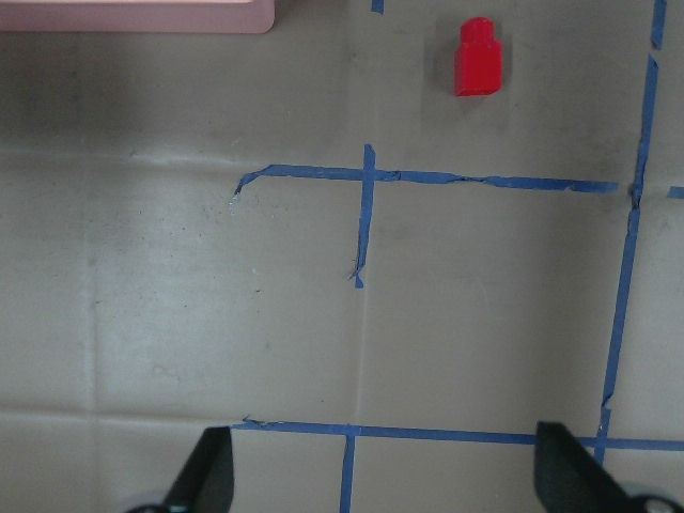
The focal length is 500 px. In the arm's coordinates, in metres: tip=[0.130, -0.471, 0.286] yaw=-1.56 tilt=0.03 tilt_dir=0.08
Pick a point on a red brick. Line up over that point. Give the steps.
Red brick: at (477, 57)
Where the gripper would land: (359, 293)
Offset right in the image ≈ 0.097 m
Offset up in the image ≈ 0.194 m
Image right, in the arm's axes = (cos(yaw), sin(yaw)) = (cos(-1.56), sin(-1.56)) = (0.011, -1.000)
Image up, in the arm's axes = (-sin(yaw), cos(yaw)) = (1.000, 0.011)
Move = offset right · image right + offset up · image up = 0.097 · (0.011, -1.000) + 0.194 · (1.000, 0.011) = (0.195, -0.095) m
New position = tip + move = (0.130, -0.471) + (0.195, -0.095) = (0.325, -0.566) m
Length of the move = √(0.195² + (-0.095)²) = 0.217 m
Lined up before the move (within 0.02 m)? 0.217 ≥ 0.02, so no
